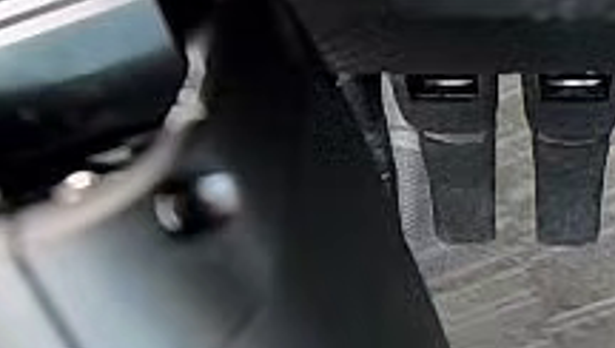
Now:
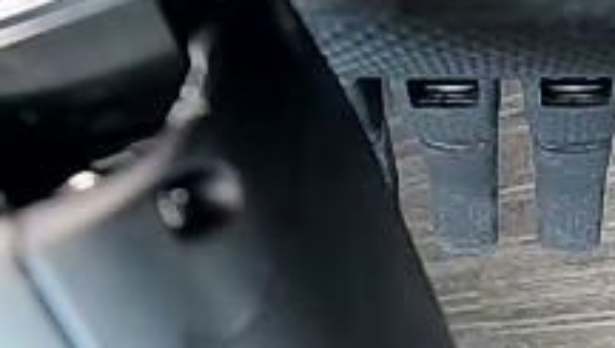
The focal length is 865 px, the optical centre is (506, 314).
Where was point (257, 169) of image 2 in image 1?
on the gripper
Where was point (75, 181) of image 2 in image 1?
on the gripper
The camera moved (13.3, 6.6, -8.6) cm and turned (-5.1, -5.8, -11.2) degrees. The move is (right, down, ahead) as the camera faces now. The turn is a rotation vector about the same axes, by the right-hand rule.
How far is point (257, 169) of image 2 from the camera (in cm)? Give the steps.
Same point in image 1: it moves with the camera, so can't triangulate
Estimated depth ~ 5.1 cm
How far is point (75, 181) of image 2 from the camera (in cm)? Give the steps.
Same point in image 1: it moves with the camera, so can't triangulate
Estimated depth ~ 4.5 cm
